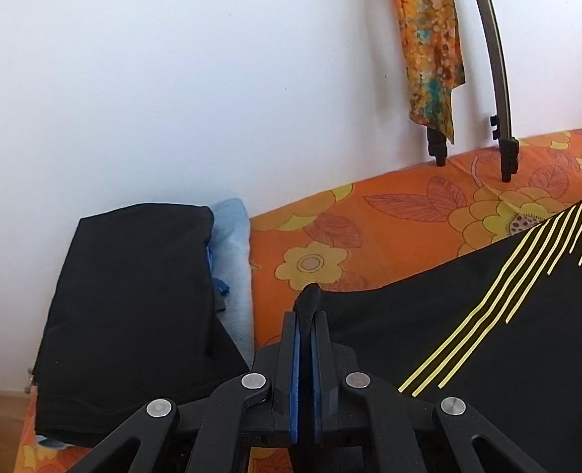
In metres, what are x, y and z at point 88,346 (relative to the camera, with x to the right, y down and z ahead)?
(-0.145, 0.077, 0.171)

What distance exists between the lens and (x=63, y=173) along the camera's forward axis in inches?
11.75

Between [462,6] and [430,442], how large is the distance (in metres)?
0.403

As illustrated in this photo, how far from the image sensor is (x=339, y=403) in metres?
0.069

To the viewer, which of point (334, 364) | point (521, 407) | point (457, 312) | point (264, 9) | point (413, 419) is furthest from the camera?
point (264, 9)

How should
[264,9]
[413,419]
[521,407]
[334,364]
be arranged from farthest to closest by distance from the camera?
[264,9] > [521,407] > [334,364] > [413,419]

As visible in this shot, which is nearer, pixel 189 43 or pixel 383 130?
pixel 189 43

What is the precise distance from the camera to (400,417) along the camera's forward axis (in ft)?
0.192

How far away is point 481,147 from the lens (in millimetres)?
353

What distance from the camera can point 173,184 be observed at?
337 mm

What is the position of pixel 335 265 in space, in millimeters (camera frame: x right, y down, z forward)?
(39, 26, 269)

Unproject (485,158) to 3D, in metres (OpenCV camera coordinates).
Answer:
(0.252, -0.103, 0.331)

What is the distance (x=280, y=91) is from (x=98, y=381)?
306 millimetres

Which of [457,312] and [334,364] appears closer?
[334,364]

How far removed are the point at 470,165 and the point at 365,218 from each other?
0.163 meters

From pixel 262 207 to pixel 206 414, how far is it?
323 millimetres

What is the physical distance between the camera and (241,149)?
0.329 m

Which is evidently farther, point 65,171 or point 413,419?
point 65,171

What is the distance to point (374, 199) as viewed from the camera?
0.330 metres

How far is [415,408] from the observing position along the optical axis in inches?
2.56

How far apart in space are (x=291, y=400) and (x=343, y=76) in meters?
0.315

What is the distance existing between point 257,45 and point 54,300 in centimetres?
31.5

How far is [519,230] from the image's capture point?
8.75 inches
